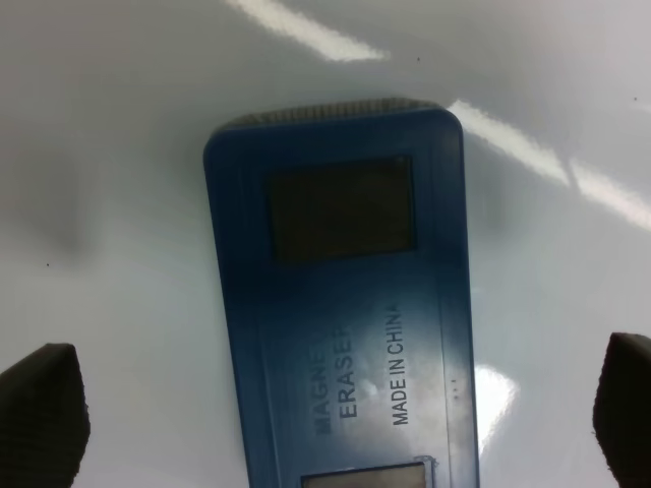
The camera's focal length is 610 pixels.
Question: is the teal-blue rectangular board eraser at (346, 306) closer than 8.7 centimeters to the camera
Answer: Nope.

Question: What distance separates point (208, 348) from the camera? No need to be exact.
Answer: Estimated at 16 centimeters.

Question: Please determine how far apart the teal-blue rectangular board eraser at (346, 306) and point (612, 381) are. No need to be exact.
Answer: It's about 5 centimeters.

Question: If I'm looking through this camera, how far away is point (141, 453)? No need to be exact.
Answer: Depth: 16 centimeters.

